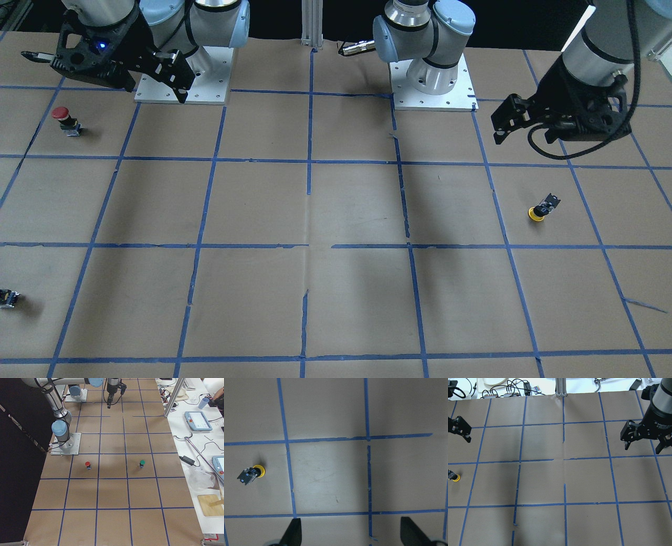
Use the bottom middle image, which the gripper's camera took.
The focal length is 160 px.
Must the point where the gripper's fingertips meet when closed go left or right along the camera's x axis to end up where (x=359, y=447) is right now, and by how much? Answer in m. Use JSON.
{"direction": "right", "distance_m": 0.054}

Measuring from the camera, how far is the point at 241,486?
0.511 meters

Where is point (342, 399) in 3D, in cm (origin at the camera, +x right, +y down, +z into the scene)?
(1.6, -17.9, 45.8)

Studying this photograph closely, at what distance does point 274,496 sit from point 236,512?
14.0cm

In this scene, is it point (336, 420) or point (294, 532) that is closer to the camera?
point (294, 532)

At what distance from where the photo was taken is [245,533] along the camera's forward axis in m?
0.541

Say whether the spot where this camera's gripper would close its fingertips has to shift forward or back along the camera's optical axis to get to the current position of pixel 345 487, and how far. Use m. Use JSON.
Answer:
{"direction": "forward", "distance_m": 0.346}

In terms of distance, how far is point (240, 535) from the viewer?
1.780ft

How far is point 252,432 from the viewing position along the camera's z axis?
47.9 centimetres

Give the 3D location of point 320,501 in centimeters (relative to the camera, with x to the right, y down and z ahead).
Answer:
(-5.4, 12.2, 51.6)

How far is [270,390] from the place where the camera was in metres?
0.457

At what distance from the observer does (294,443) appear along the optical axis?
1.586 ft

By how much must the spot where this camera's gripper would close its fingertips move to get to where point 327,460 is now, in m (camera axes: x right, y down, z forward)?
(-0.040, -0.063, 0.331)

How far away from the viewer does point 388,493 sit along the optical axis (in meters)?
0.507

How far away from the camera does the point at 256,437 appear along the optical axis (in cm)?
48.2

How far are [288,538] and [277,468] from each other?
1.362 ft

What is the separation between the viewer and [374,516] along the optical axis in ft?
1.715

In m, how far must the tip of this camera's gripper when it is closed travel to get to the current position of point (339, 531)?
0.410

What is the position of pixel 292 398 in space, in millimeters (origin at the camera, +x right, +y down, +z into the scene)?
(-126, -182, 460)

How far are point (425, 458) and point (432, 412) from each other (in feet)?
0.434

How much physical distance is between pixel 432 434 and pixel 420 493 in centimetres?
18.3

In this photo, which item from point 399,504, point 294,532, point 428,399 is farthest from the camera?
point 399,504

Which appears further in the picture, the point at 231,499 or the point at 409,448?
the point at 231,499

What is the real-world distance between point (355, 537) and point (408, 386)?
488 millimetres

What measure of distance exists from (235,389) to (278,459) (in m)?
0.229

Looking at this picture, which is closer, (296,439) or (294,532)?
(294,532)

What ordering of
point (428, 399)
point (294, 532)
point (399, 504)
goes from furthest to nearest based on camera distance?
point (399, 504), point (428, 399), point (294, 532)
